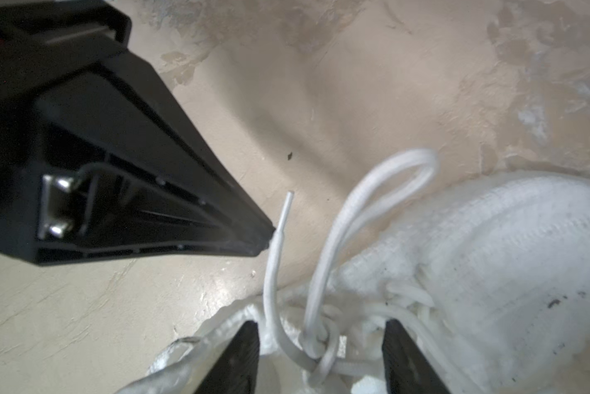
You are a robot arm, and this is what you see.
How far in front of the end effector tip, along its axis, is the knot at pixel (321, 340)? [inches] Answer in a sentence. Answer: The gripper's remaining advance to be level with the knot at pixel (321, 340) is 0.4 inches.
